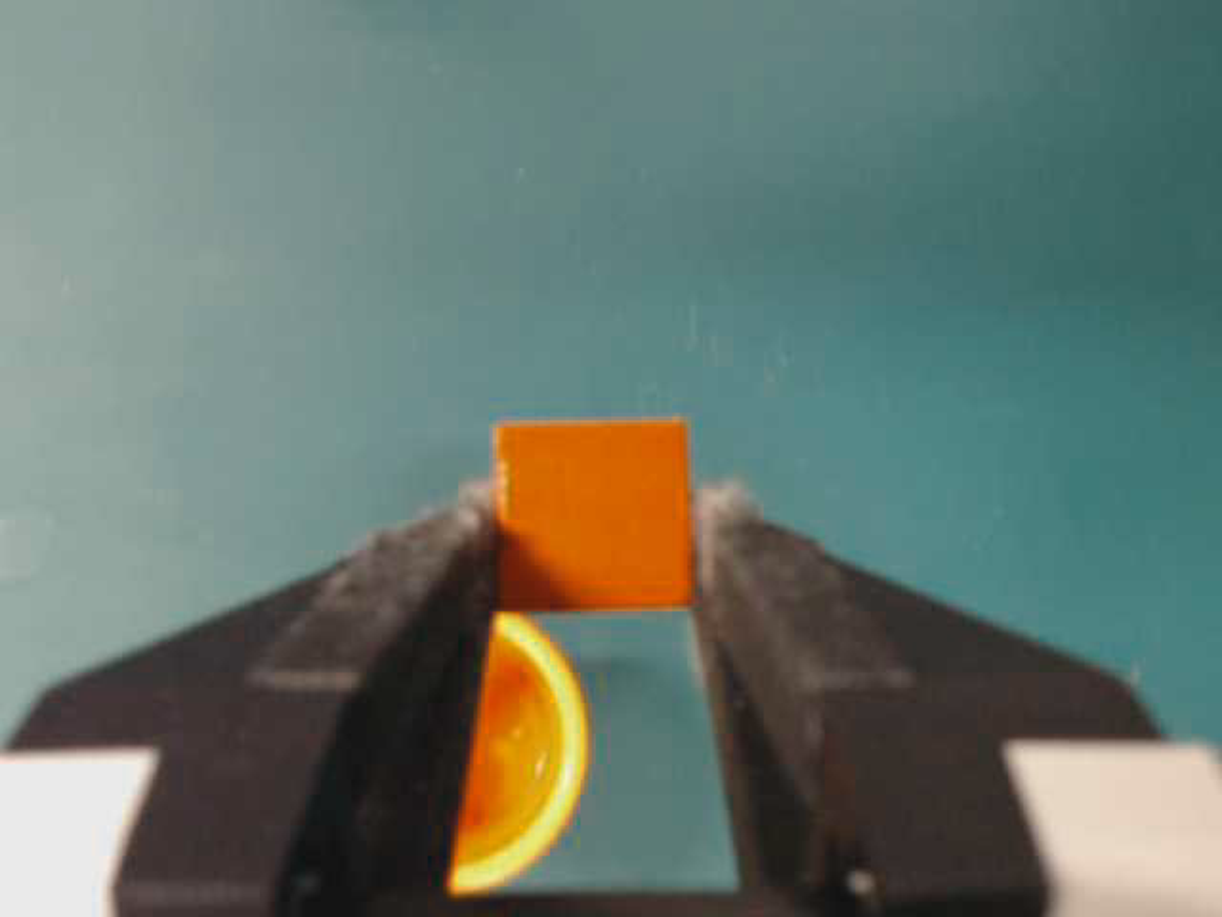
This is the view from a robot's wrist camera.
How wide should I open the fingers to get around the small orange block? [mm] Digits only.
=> 23
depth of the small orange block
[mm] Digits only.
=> 154
